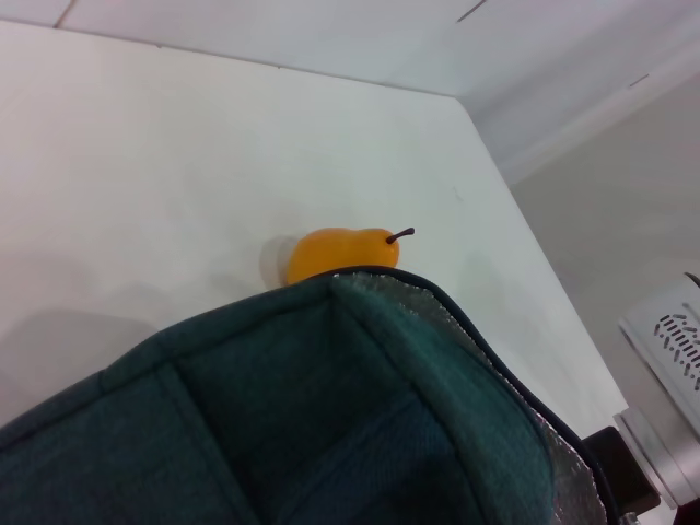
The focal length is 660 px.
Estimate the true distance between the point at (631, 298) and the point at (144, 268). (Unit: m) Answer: Roughly 1.306 meters in a straight line.
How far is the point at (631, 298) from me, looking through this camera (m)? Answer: That's 1.455 meters.
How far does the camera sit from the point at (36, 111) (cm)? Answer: Roughly 37.1 centimeters.
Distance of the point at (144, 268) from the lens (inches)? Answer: 14.9 inches.
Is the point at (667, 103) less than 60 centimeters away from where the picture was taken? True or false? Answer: False
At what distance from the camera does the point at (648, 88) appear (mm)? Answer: Around 1259 millimeters.
